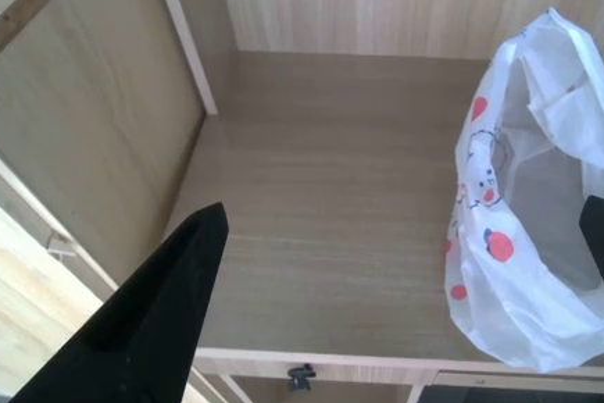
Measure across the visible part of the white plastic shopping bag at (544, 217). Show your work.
Actual size: about 33.1 cm
Opposite edges: (529, 366), (564, 20)
Apparent size = sqrt((564 - 529)^2 + (366 - 20)^2) = 348 px
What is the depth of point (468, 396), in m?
1.130
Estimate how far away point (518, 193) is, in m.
0.564
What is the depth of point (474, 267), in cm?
43.3
